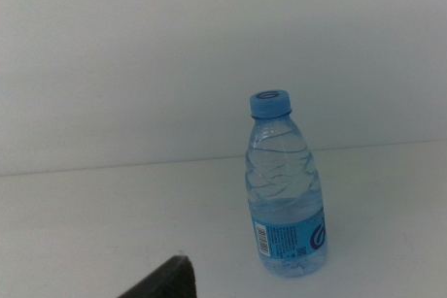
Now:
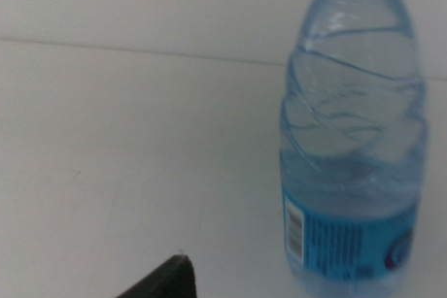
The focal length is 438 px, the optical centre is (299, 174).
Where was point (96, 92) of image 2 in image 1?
[107, 196]
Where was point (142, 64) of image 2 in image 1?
[132, 171]
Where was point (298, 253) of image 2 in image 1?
[266, 251]
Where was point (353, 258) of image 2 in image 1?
[294, 244]
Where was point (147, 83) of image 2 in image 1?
[141, 183]
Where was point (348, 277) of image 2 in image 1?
[294, 256]
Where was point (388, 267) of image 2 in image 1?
[313, 247]
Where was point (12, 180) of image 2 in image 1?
[73, 258]
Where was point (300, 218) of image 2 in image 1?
[264, 230]
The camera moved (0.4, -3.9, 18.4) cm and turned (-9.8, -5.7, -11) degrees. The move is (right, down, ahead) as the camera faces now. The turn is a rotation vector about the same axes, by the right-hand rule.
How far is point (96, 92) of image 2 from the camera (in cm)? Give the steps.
Same point in image 1: (107, 196)
Lens distortion: small
With the camera's turn undone = (107, 196) rotated by (9.8, 5.7, 11) degrees = (161, 90)
Shift in x = 161 - 96 = 65 px
Pixels from centre = 161 - 299 = -138 px
Depth = (focal length · move right - pixels from centre · move ahead) / shift = (438 · 0.4 - (-138) · 18.4) / 65 = (175.2 - (-2539.2)) / 65 = 2714.4 / 65 = 41.8 cm
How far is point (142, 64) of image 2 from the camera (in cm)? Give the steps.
Same point in image 1: (132, 171)
Lens distortion: small
With the camera's turn undone = (132, 171) rotated by (9.8, 5.7, 11) degrees = (188, 69)
Shift in x = 188 - 142 = 46 px
Pixels from centre = 188 - 299 = -111 px
Depth = (focal length · move right - pixels from centre · move ahead) / shift = (438 · 0.4 - (-111) · 18.4) / 46 = (175.2 - (-2042.4)) / 46 = 2217.6 / 46 = 48.2 cm
